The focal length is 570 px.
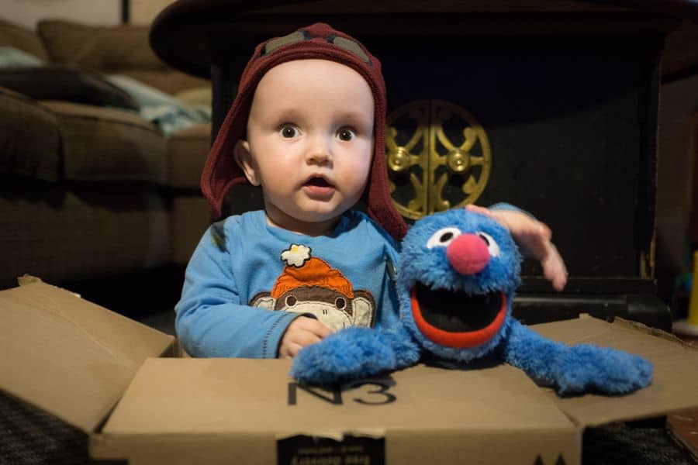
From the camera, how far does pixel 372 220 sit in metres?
0.81

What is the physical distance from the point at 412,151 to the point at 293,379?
0.60 meters

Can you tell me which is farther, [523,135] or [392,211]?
[523,135]

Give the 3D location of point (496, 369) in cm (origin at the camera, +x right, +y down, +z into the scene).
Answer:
(14, 13, 53)

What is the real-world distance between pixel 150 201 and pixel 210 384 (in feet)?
4.21

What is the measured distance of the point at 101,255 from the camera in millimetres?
1395

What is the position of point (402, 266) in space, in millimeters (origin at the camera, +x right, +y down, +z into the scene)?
(53, 34, 565)

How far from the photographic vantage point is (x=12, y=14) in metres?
2.60

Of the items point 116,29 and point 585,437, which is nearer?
point 585,437

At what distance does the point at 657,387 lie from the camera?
1.59 feet

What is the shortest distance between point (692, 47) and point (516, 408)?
872 mm

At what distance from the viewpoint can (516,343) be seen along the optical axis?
0.57 m

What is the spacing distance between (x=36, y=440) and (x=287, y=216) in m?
0.44

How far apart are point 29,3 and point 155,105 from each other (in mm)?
1283

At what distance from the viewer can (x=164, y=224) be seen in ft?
5.79

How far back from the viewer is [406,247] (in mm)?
564

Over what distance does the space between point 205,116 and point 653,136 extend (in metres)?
1.51

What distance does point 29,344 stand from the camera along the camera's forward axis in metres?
0.53

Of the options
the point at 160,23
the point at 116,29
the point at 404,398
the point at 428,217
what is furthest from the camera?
the point at 116,29

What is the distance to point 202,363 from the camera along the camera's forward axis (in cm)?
53

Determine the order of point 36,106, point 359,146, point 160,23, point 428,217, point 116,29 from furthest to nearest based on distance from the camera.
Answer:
point 116,29 > point 36,106 > point 160,23 > point 359,146 > point 428,217

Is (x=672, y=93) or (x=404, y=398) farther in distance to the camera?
(x=672, y=93)

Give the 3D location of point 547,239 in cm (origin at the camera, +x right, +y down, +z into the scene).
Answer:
(20, 1, 58)
